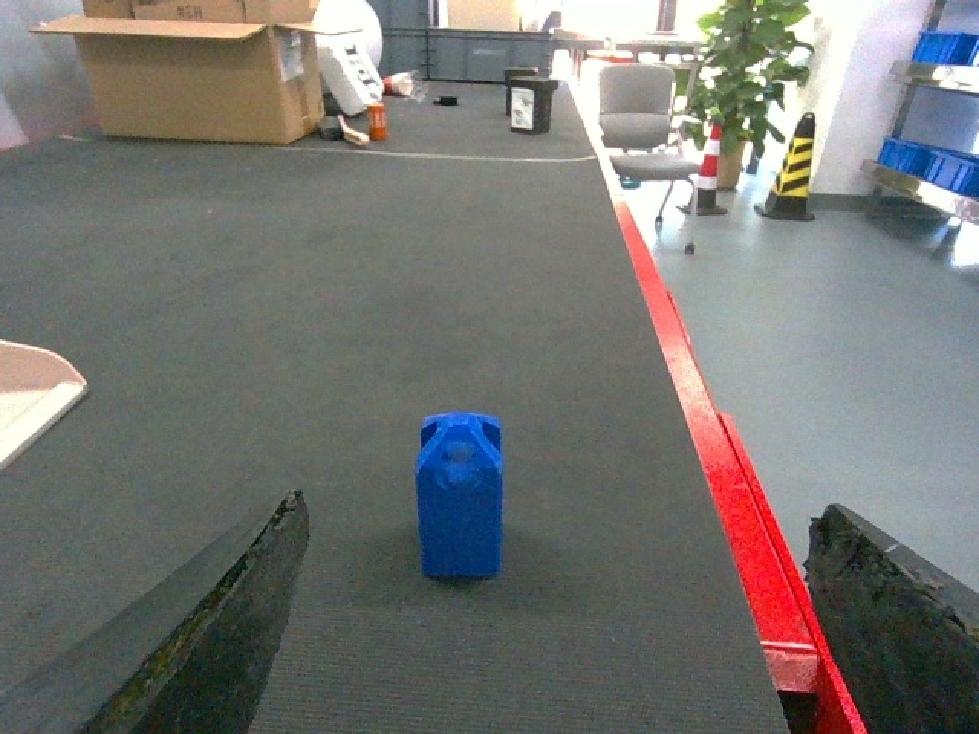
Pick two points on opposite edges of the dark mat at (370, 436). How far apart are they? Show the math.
Real size ~ 49.3 cm
Endpoints: (46, 436), (689, 436)
Apparent size = 689 - 46 = 643 px
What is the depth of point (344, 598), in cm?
33.8
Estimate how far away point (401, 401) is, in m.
0.51
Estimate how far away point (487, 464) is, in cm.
31.4
